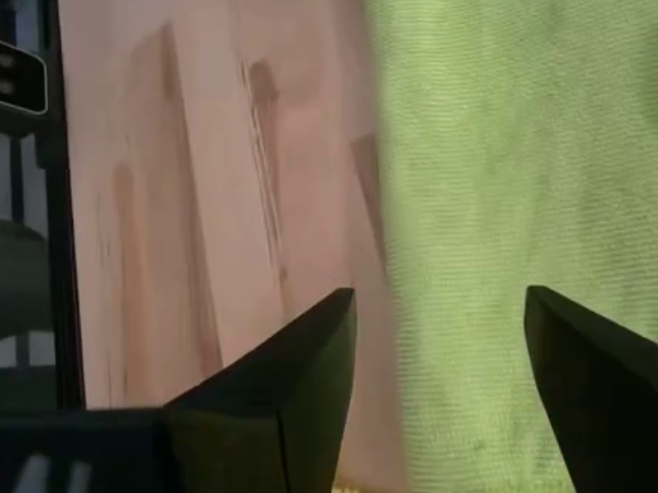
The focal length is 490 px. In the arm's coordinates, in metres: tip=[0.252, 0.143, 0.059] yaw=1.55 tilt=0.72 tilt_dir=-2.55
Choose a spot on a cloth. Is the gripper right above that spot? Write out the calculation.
Cloth: pixel (612, 168)
Where the gripper would land: (521, 316)
Offset right in the image ≈ 0.035 m
Offset up in the image ≈ 0.051 m
Image right, in the arm's axes = (cos(yaw), sin(yaw)) = (cos(1.55), sin(1.55)) = (0.021, 1.000)
Image up, in the arm's axes = (-sin(yaw), cos(yaw)) = (-1.000, 0.021)
Move = offset right × image right + offset up × image up = 0.035 × (0.021, 1.000) + 0.051 × (-1.000, 0.021) = (-0.050, 0.036) m
Target = tip + move = (0.252, 0.143) + (-0.050, 0.036) = (0.202, 0.179) m
Distance to move = √((-0.050)² + 0.036²) = 0.062 m
Lined up (within 0.02 m)? 0.062 ≥ 0.02, so no
